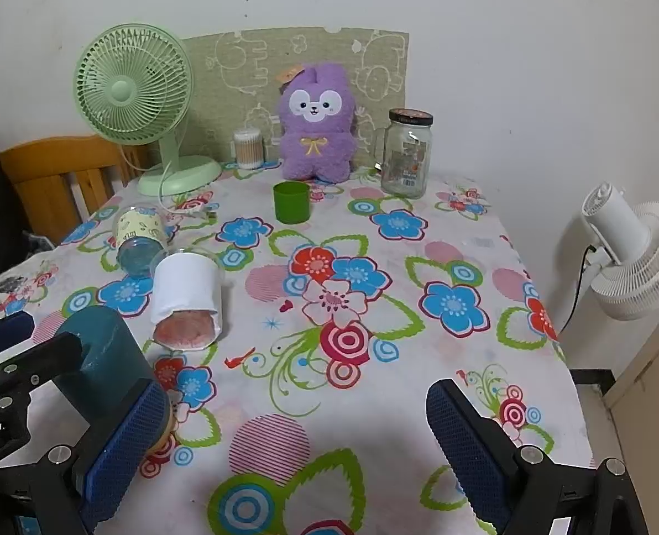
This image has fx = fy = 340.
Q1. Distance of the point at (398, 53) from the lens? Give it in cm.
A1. ~53.9 cm.

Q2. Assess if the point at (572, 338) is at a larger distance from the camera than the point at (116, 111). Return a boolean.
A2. True

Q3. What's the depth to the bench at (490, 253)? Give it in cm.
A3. ~43.6 cm.

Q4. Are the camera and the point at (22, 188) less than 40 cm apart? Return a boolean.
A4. False

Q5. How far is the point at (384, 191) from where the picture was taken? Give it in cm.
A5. ~57.3 cm.

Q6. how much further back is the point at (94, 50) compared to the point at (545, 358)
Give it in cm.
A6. ~7.4 cm.

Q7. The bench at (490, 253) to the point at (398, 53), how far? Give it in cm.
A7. ~40.3 cm.

